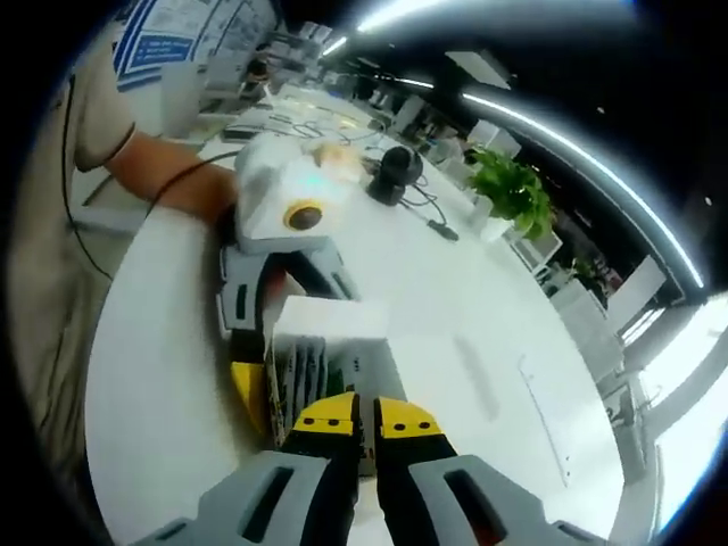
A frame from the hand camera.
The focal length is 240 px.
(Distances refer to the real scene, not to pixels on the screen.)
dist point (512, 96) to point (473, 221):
381.3 centimeters
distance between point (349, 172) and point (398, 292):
33.0 centimeters
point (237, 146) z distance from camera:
39.4 centimeters
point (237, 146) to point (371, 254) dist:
38.3 centimeters
